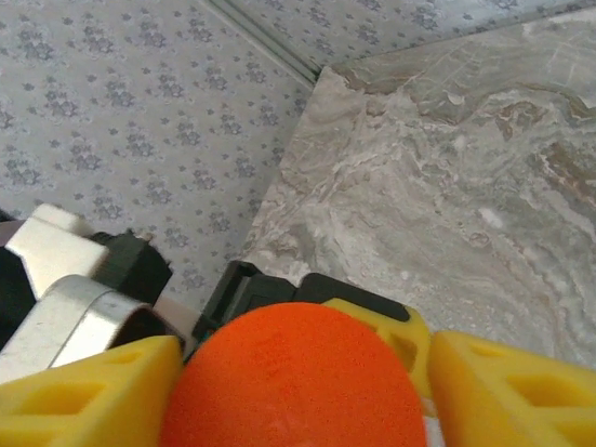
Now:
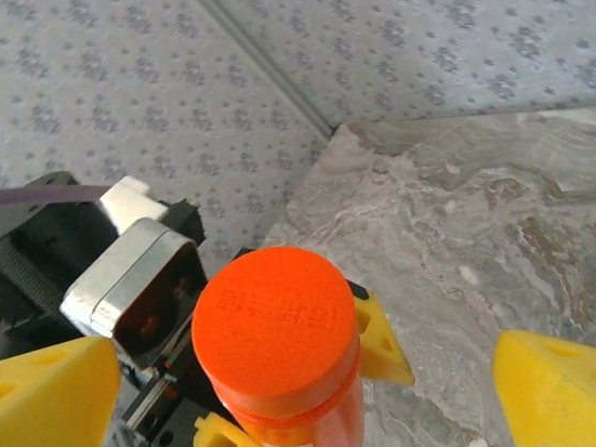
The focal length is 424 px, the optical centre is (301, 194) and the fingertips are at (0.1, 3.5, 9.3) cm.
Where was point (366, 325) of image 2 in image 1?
[413, 357]
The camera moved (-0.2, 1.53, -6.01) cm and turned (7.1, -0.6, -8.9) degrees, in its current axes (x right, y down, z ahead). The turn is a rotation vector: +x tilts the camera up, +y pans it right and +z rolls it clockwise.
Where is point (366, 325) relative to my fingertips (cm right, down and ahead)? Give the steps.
Same point in image 1: (413, 357)
Lens distortion: small
Without the rotation = (413, 357) rotated by (-7.1, 0.6, 8.9) degrees = (392, 438)
Disparity in y = 438 - 325 = 113 px
Pixels from centre = 438 - 194 = 244 px
Depth = (focal length * move down - pixels from centre * move ahead) / disparity = (424 * 1.53 - 244 * (-6.01)) / 113 = (648.72 - (-1466.44)) / 113 = 2115.16 / 113 = 18.7 cm
Right of the camera = (x - centre x) * depth / focal length = (366 - 301) * 18.7 / 424 = 2.9 cm
Down from the camera = (y - centre y) * depth / focal length = (325 - 194) * 18.7 / 424 = 5.8 cm
From the fingertips = (right, down, depth) - fingertips = (2.9, 5.8, 18.7) - (0.1, 3.5, 9.3) = (2.8, 2.3, 9.4) cm
Between the fingers? no
